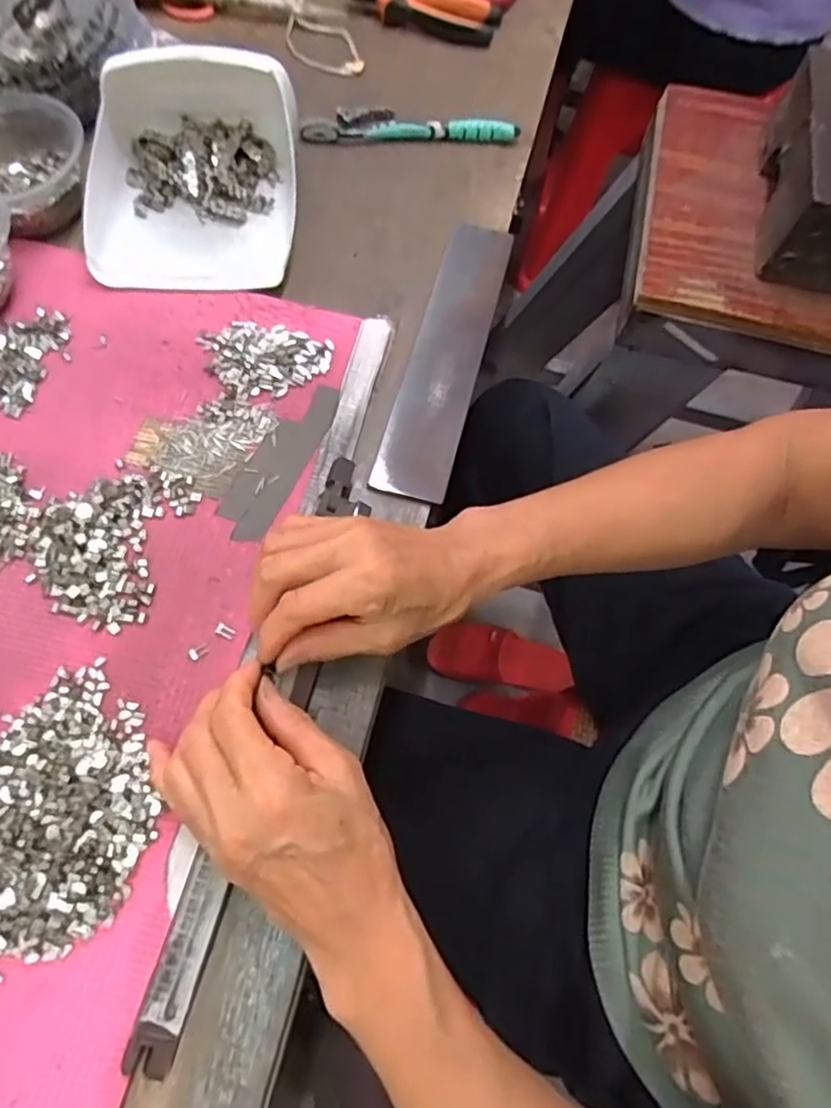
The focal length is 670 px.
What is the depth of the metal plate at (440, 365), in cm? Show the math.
Opposite edges: (478, 226), (403, 499)
Actual size ≈ 20.4 cm
Size in pixels = √((478 − 403)² + (499 − 226)²) = 283 px
Distance from the camera = focal length × actual size ÷ size in pixels = 670 × 20.4 ÷ 283 = 48.3 cm
